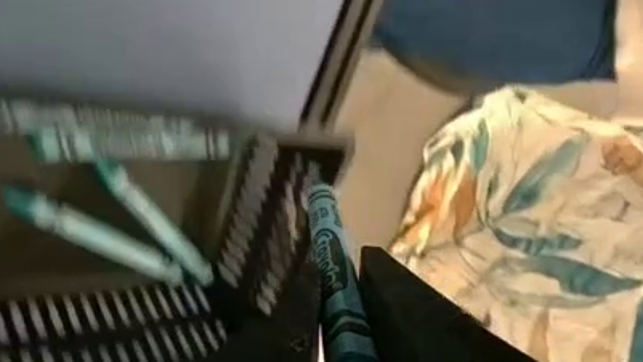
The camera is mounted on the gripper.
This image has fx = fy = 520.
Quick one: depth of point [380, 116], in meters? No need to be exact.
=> It's roughly 1.48 meters from the lens.
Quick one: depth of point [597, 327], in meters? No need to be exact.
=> It's roughly 1.48 meters from the lens.
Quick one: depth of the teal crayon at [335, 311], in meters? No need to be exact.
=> It's roughly 0.09 meters from the lens.
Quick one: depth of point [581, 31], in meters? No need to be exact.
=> It's roughly 0.57 meters from the lens.
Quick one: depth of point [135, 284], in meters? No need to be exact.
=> It's roughly 0.23 meters from the lens.
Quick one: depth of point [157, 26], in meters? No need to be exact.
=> It's roughly 0.19 meters from the lens.
